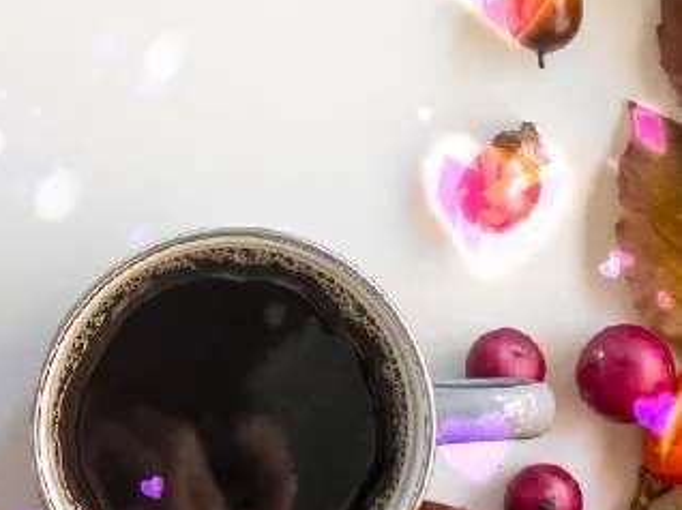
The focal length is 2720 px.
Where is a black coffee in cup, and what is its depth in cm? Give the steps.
Location: (230, 418)
Endpoints: (76, 500), (372, 346)
Apparent size = √((372 − 76)² + (500 − 346)²) = 334 px
Real size ≈ 7.8 cm
Depth = focal length × real size / apparent size = 2720 × 7.8 / 334 = 63.5 cm
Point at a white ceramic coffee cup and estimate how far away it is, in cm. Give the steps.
Location: (391, 363)
Endpoints: (35, 461), (550, 393)
Apparent size = √((550 − 35)² + (461 − 393)²) = 519 px
Real size ≈ 11.9 cm
Depth = focal length × real size / apparent size = 2720 × 11.9 / 519 = 62.4 cm
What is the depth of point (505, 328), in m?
0.677
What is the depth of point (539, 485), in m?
0.667
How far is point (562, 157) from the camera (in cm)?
68.5
